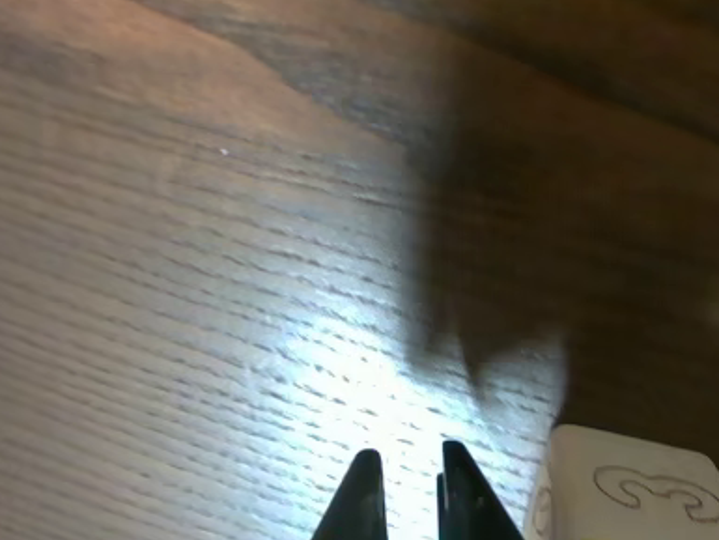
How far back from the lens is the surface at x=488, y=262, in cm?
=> Around 10.5cm.
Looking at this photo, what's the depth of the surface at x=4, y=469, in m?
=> Around 0.145m.
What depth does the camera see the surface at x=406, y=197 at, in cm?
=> Around 10.5cm.
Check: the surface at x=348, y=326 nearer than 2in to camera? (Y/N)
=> N.
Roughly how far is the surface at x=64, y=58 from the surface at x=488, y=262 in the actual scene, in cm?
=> Around 8.5cm.
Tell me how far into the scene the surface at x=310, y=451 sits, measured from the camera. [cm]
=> Around 12.4cm.
